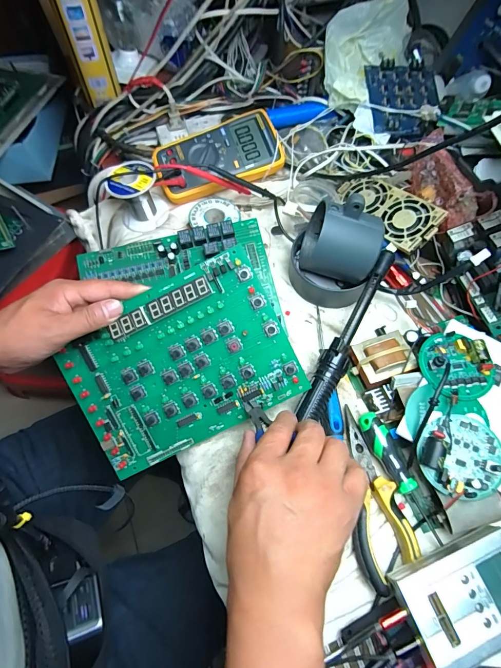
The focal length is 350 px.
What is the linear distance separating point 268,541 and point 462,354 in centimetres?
26.5

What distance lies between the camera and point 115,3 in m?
0.586

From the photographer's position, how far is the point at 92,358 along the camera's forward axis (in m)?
0.352

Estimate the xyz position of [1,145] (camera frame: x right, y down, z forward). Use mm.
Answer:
(-495, -373, 697)

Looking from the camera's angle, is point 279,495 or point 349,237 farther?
point 349,237

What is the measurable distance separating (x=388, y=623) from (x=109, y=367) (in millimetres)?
323

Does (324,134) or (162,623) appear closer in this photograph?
(162,623)

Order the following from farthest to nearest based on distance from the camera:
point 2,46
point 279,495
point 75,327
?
point 2,46 > point 75,327 > point 279,495

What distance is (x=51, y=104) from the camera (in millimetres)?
748

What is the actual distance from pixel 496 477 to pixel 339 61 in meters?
0.587

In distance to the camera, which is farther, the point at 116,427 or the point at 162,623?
the point at 162,623

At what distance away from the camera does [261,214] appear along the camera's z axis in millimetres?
508

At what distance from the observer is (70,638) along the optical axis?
29.9 centimetres

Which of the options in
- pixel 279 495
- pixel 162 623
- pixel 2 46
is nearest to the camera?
pixel 279 495

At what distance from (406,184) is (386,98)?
143mm

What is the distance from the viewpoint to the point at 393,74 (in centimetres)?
51.4

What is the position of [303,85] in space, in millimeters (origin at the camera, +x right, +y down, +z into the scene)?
(90, -421, 594)

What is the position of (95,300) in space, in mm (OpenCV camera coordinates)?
(-148, -32, 334)

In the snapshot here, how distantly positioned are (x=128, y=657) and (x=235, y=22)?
0.863 m

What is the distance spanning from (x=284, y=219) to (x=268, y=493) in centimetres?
37.6

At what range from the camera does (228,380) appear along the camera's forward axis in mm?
352

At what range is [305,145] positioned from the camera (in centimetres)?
55.5

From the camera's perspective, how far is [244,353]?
1.150 feet
